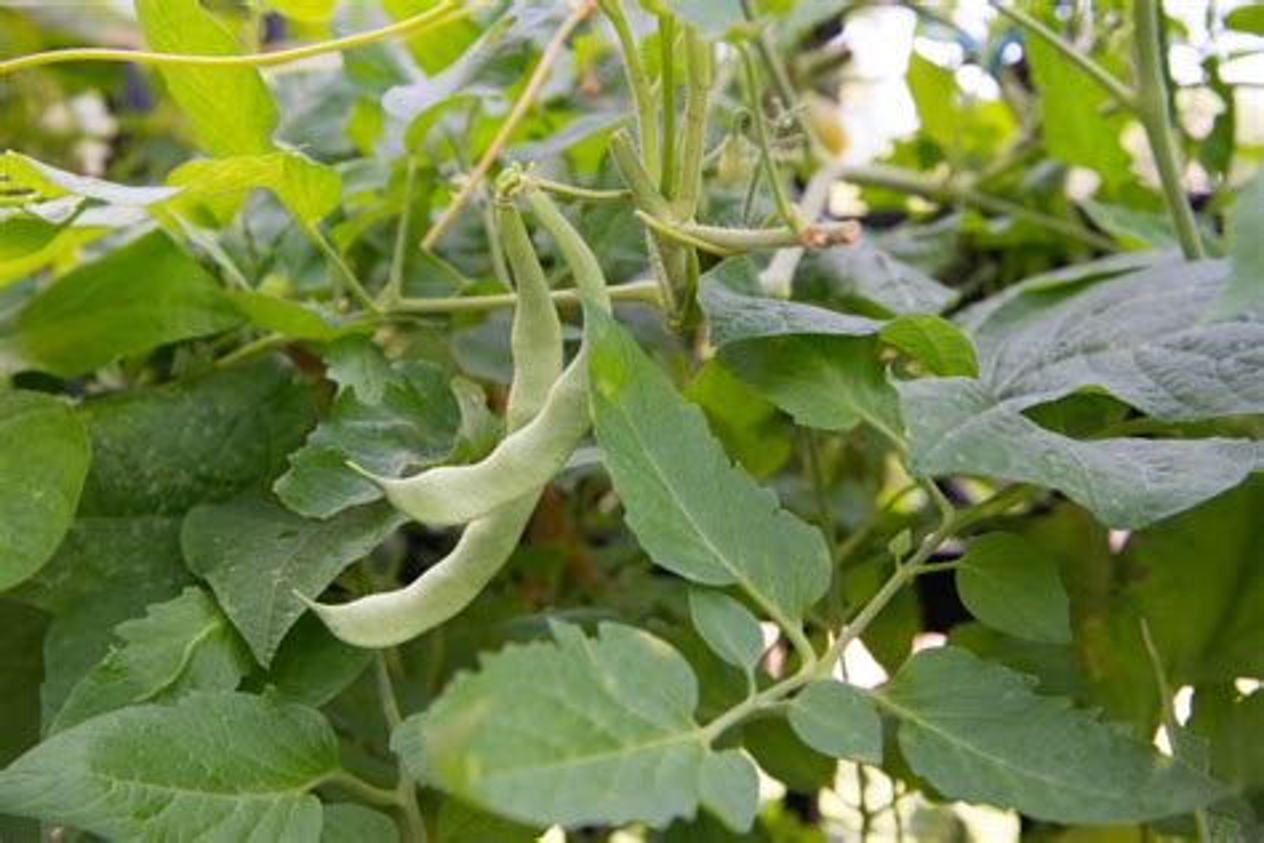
Operator: Looking at this photo, is the large green leaf located at <580, 734> or the bean pod cluster farther from where the picture was taken?
Robot: Comparing the bean pod cluster and the large green leaf located at <580, 734>, the more distant object is the bean pod cluster.
Operator: How far is the large green leaf located at <580, 734> from the bean pod cluster located at <510, 460> (m)?
Robot: The estimated distance from the bean pod cluster located at <510, 460> to the large green leaf located at <580, 734> is 0.120 meters.
